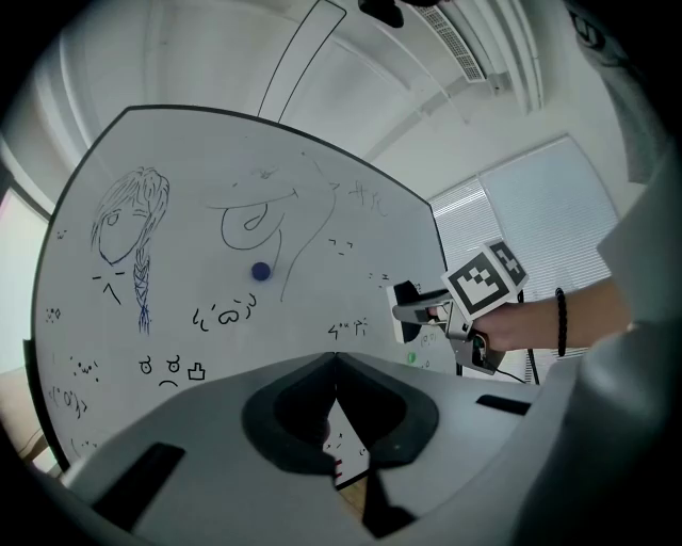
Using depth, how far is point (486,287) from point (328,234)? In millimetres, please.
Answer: Roughly 285 millimeters.
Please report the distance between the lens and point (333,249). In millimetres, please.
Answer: Roughly 331 millimeters.
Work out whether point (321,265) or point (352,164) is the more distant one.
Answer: Point (352,164).
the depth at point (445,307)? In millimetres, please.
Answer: Roughly 185 millimeters.
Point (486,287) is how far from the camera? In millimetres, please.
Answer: Roughly 135 millimeters.
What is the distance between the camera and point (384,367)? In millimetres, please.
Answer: Roughly 82 millimeters.
